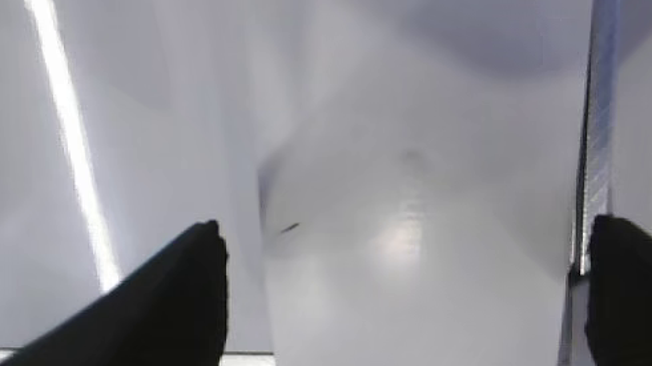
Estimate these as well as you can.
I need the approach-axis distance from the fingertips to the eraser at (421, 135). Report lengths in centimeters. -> 1.0
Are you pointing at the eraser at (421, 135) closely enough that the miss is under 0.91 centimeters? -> Nope.
